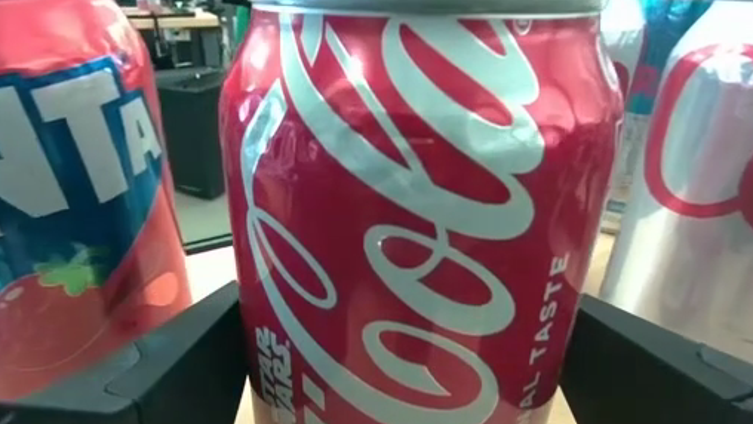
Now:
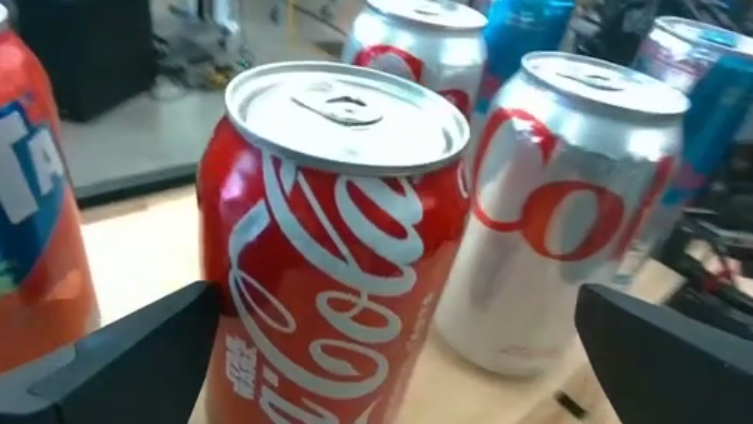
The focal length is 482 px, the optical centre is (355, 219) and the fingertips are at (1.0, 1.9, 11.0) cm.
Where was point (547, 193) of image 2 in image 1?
out of view
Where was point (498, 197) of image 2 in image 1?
[696, 171]
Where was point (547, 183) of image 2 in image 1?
out of view
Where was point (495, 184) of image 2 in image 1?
[689, 157]
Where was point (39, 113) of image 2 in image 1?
[134, 79]
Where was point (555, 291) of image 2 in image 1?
out of view
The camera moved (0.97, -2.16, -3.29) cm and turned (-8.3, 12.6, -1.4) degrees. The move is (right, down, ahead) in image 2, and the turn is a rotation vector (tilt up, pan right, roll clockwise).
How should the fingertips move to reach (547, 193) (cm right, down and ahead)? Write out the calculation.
In image 1: out of view, so can't triangulate
Depth by eye ~ 15.4 cm
Right of the camera = (x - centre x) * depth / focal length = (547 - 355) * 15.4 / 482 = 6.1 cm
Down from the camera = (y - centre y) * depth / focal length = (193 - 219) * 15.4 / 482 = -0.8 cm
Offset = (right, down, depth) - fingertips = (6.1, -0.8, 15.4) - (1.0, 1.9, 11.0) = (5.1, -2.7, 4.4) cm
If I closed now, would that point be between the fingertips? no
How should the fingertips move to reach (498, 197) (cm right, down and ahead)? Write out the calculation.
In image 1: (696, 171)
Lens distortion: small
Without the rotation = (696, 171) rotated by (8.3, -12.6, 1.4) degrees = (563, 115)
Disparity in y = 115 - 197 = -82 px
Pixels from centre = 115 - 219 = -104 px
Depth = (focal length * move down - pixels from centre * move ahead) / disparity = (482 * (-2.16) - (-104) * (-3.29)) / (-82) = (-1041.12 - 342.16) / (-82) = -1383.28 / (-82) = 16.9 cm
Right of the camera = (x - centre x) * depth / focal length = (498 - 355) * 16.9 / 482 = 5.0 cm
Down from the camera = (y - centre y) * depth / focal length = (197 - 219) * 16.9 / 482 = -0.8 cm
Offset = (right, down, depth) - fingertips = (5.0, -0.8, 16.9) - (1.0, 1.9, 11.0) = (4.0, -2.7, 5.9) cm
If I closed now, would that point be between the fingertips? no
